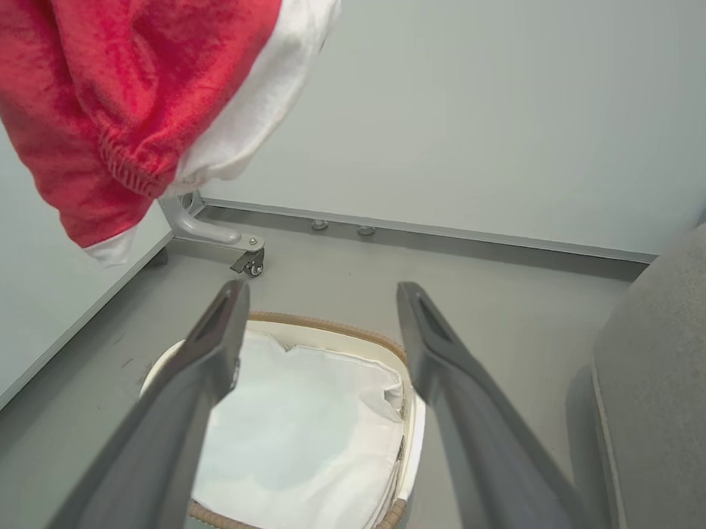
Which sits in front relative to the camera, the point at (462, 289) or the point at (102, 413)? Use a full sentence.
From the camera's viewpoint, the closer of the point at (462, 289) and the point at (102, 413) is the point at (102, 413).

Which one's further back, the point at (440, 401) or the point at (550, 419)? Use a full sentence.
Given the point at (440, 401) and the point at (550, 419), the farther one from the lens is the point at (550, 419).

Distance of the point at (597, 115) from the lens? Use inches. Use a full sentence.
In this image, the depth of the point at (597, 115) is roughly 21.0 inches.

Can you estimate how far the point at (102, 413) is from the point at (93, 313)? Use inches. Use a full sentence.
In the real scene, the point at (93, 313) and the point at (102, 413) are separated by 6.7 inches, point to point.

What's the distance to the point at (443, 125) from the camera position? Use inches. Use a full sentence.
In camera coordinates, the point at (443, 125) has a depth of 23.4 inches.

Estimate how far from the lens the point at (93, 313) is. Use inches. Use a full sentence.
The distance from the camera to the point at (93, 313) is 23.4 inches.

